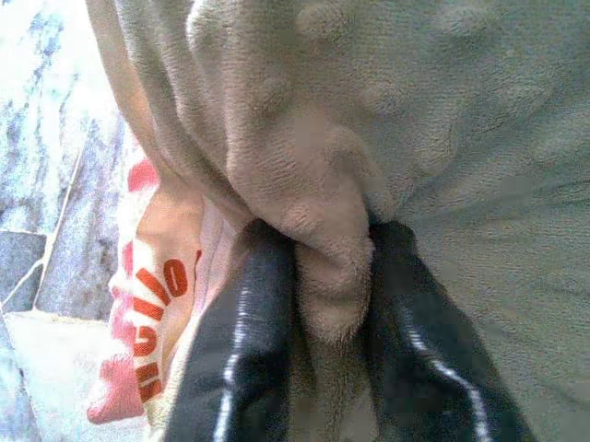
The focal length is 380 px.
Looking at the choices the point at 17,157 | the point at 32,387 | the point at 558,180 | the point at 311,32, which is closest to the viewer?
the point at 311,32

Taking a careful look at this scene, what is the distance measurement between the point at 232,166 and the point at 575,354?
0.321 feet

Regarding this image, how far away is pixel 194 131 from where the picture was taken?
0.072 metres

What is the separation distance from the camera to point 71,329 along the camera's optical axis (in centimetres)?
47.7

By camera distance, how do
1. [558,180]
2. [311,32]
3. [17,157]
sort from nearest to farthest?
[311,32] < [558,180] < [17,157]

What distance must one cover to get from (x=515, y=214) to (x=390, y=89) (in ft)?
0.177

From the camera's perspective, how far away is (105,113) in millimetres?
545

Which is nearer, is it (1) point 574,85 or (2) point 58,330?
(1) point 574,85

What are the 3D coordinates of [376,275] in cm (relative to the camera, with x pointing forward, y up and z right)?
(6.9, -1.0, 1.4)

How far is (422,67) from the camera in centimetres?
6.8

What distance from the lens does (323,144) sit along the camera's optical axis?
0.230 ft

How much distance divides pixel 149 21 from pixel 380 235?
0.198 feet

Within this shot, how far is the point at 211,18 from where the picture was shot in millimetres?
61

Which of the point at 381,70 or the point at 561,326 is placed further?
the point at 561,326

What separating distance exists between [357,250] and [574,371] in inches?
2.83

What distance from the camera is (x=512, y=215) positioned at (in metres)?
0.098

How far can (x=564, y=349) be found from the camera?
0.096 metres

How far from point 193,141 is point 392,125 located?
0.040 metres

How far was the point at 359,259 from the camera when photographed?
7.0 cm

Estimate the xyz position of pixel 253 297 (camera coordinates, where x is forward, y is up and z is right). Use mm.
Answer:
(60, -13, -7)

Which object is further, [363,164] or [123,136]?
[123,136]

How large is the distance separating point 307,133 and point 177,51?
2.7 centimetres

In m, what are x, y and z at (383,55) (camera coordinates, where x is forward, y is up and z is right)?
(0.066, 0.029, 0.015)
